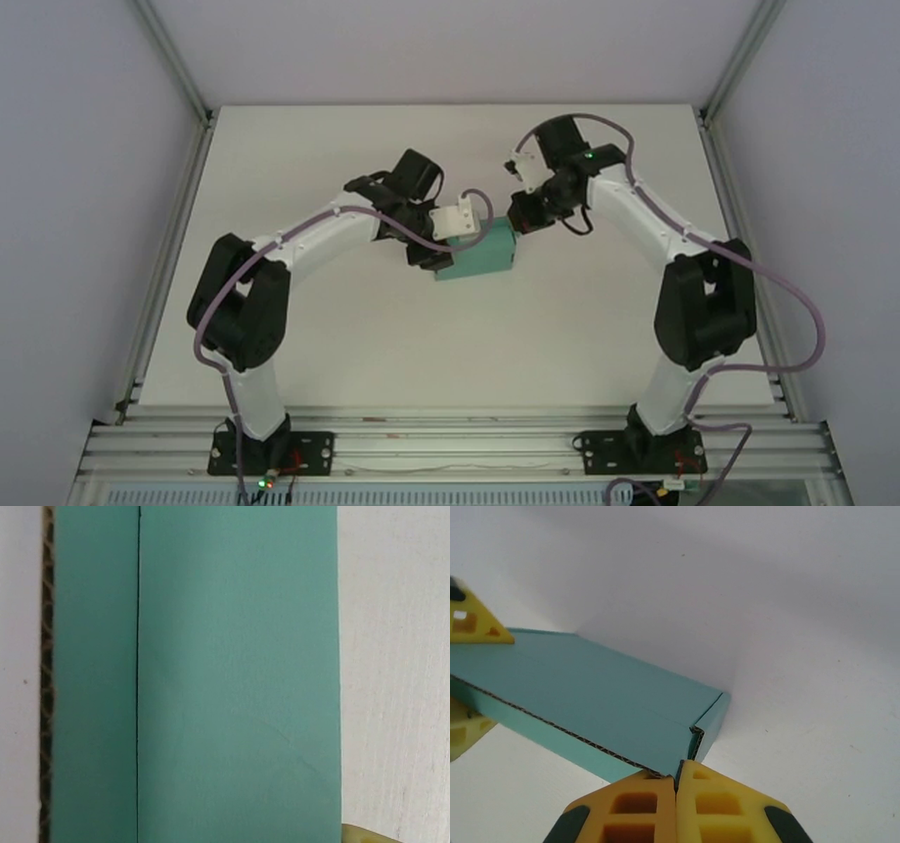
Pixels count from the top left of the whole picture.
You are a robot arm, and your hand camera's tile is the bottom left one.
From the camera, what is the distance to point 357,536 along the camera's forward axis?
18.1 cm

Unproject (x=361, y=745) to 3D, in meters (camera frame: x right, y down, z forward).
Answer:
(0.059, 0.031, 0.171)

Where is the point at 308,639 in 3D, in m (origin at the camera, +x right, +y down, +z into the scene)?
(0.017, -0.007, 0.082)

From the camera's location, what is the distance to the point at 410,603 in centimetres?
17.5

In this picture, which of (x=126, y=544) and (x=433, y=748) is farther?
(x=433, y=748)

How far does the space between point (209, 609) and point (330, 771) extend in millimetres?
40

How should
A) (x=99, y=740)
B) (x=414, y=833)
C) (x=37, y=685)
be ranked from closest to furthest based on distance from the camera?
(x=99, y=740) → (x=414, y=833) → (x=37, y=685)

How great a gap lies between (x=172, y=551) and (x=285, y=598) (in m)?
0.024

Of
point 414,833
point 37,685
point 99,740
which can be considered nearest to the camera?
point 99,740

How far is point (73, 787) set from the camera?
0.222 ft

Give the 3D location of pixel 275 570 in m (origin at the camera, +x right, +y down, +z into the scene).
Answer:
(0.010, -0.021, 0.082)

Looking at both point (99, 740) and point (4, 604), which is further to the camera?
point (4, 604)

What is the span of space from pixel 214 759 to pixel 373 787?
0.382 feet

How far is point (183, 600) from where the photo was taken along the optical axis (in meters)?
0.079

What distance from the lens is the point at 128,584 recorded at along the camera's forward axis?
0.077 metres

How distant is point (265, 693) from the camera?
8.0cm

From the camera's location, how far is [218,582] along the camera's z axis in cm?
8.0

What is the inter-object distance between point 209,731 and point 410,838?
0.132 meters

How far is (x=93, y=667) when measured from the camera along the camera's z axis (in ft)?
0.237

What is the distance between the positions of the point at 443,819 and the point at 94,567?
166mm

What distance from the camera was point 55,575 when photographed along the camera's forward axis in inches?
2.80

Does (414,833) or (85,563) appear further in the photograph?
(414,833)

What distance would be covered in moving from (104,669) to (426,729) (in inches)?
5.74
